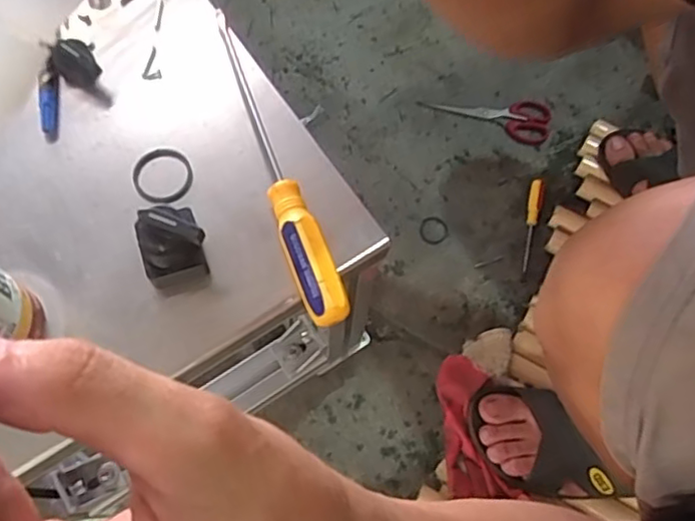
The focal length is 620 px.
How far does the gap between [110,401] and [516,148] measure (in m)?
0.75

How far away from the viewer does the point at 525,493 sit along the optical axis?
583 mm

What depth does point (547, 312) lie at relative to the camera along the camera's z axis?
0.931 ft

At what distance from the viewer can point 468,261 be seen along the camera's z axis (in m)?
0.75

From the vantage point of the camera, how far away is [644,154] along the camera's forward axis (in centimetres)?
75.7

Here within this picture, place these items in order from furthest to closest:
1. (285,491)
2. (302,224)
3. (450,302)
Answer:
1. (450,302)
2. (302,224)
3. (285,491)

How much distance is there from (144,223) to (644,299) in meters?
0.23

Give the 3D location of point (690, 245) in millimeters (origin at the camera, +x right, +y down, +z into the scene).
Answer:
(125, -5, 225)

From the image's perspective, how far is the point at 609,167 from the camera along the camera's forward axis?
76.2 cm

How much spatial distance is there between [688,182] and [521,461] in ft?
1.33

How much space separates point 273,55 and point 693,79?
55.3cm

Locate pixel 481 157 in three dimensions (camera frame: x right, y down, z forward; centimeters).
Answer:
(17.5, -13.4, 81.1)

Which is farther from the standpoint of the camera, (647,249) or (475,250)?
(475,250)

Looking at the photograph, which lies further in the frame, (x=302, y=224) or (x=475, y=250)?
(x=475, y=250)

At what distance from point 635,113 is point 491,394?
0.47 meters

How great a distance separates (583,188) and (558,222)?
64 millimetres

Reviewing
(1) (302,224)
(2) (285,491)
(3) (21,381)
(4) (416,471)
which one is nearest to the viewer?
(3) (21,381)

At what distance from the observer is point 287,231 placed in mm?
340

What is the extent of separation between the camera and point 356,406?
681 mm

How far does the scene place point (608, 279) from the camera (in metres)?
0.24

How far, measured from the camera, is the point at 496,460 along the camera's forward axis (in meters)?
0.59

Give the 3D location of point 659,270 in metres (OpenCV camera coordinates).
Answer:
(0.114, 0.003, 0.227)

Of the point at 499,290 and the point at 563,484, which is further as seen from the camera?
the point at 499,290
